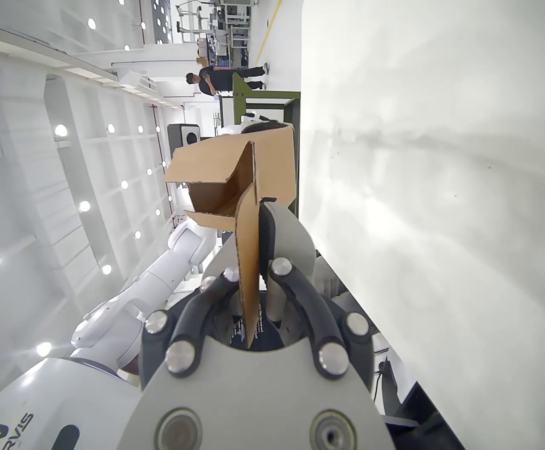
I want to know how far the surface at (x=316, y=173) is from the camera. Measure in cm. It's roughly 50.7 centimetres from the lens.
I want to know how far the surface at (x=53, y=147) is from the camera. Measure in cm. It's roughly 344.1 centimetres from the lens.
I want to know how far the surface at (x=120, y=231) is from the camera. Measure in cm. It's roughly 489.7 centimetres from the lens.
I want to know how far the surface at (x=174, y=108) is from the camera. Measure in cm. It's roughly 630.7 centimetres from the lens.
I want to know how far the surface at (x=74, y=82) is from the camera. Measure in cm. It's roughly 367.8 centimetres from the lens.
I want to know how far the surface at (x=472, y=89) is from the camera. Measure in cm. It's roughly 14.7 centimetres from the lens.
